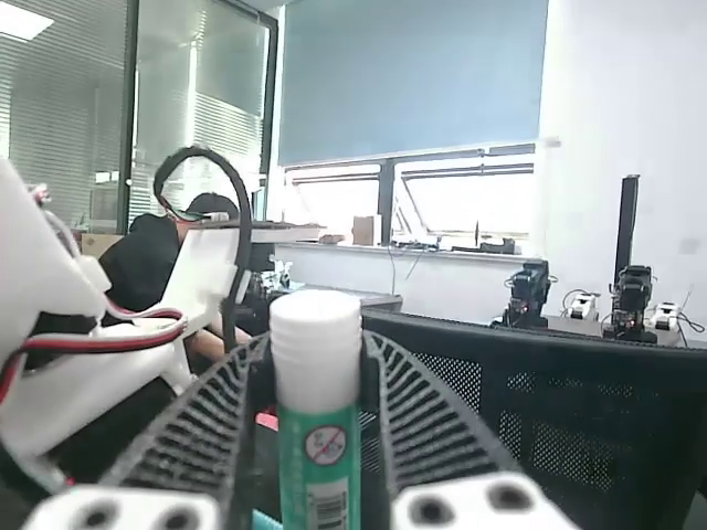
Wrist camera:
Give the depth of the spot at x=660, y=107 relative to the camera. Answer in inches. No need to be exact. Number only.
77
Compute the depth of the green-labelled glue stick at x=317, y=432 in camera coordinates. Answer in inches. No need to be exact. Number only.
5
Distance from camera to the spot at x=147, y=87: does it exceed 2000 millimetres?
yes
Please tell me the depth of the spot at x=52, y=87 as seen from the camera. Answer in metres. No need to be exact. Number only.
2.23
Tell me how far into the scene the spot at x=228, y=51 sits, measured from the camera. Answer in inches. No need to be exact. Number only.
109
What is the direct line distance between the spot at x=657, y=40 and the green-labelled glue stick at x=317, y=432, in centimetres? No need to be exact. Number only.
238
